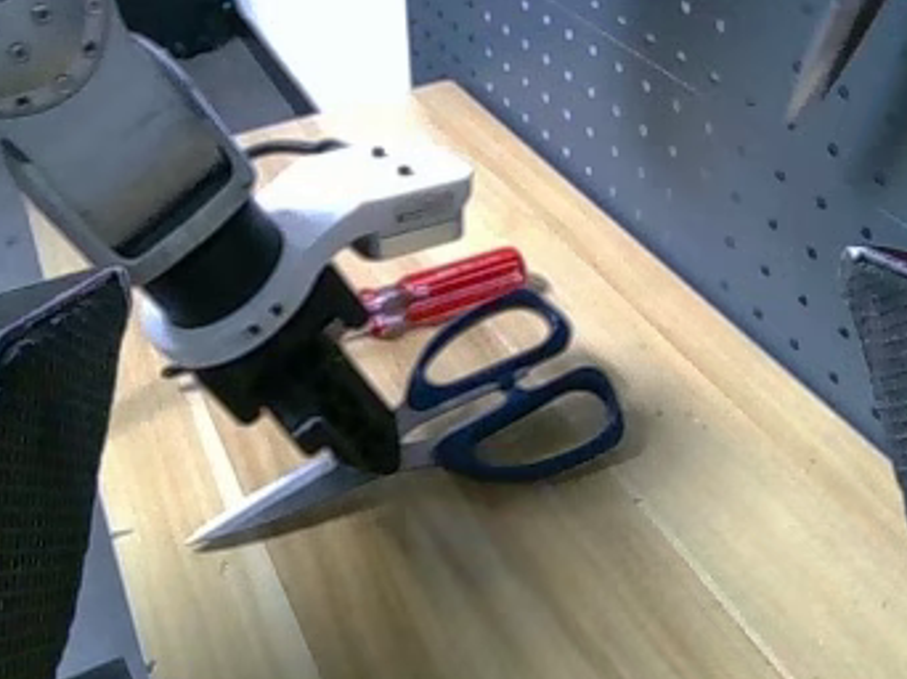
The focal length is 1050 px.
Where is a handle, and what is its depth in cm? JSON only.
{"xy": [462, 449], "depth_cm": 42.4}
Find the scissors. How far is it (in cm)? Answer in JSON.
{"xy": [303, 497], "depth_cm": 40.3}
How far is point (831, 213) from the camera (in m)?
0.413
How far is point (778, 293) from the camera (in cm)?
45.9
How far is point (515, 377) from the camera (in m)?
0.463
